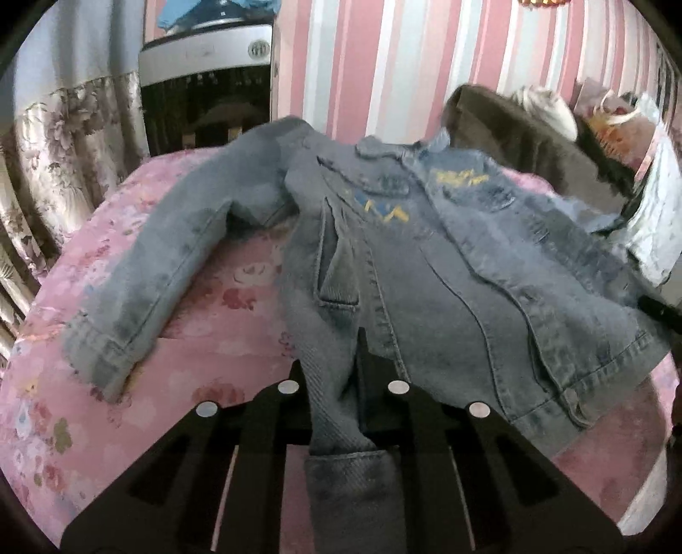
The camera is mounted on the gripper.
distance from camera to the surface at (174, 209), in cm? That's 20.2 centimeters.
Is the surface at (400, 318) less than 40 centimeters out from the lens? yes
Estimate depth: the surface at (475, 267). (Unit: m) Roughly 0.224 meters from the viewpoint.
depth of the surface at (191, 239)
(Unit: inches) Around 7.6 inches.
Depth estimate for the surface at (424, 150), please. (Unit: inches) Estimated at 18.3 inches.
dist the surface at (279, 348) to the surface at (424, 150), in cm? Somewhere around 46.2 centimeters.
